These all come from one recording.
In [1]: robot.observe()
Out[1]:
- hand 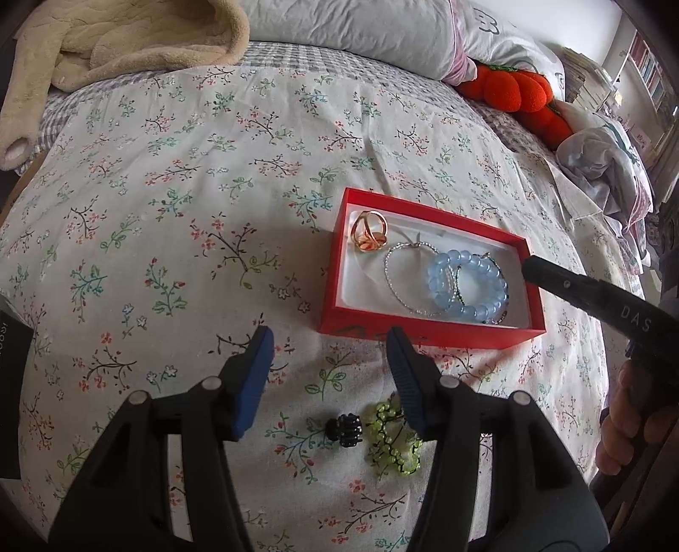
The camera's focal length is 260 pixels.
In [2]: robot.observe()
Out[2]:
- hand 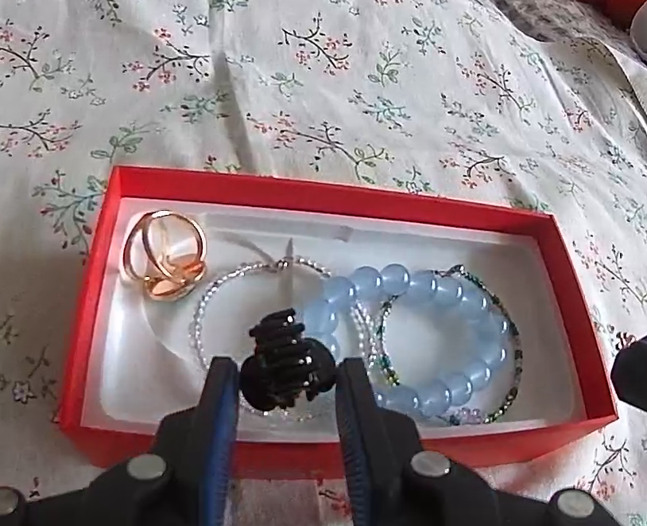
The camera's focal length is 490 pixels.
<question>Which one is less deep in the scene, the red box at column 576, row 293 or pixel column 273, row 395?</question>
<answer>The nearer one is pixel column 273, row 395.</answer>
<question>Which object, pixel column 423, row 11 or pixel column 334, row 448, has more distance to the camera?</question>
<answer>Pixel column 423, row 11 is farther.</answer>
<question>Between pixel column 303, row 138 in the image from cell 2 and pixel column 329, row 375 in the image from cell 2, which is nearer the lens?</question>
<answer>Pixel column 329, row 375 in the image from cell 2 is closer to the camera.</answer>
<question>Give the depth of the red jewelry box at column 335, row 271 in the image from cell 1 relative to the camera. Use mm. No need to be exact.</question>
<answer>155 mm or so.</answer>
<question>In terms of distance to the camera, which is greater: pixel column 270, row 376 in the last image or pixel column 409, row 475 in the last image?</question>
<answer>Pixel column 270, row 376 in the last image is further away.</answer>
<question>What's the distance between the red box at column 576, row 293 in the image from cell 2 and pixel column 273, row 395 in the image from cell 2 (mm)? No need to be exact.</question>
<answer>130 mm</answer>
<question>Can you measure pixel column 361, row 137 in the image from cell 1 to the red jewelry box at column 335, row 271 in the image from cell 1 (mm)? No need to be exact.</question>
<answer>Roughly 252 mm in a straight line.</answer>
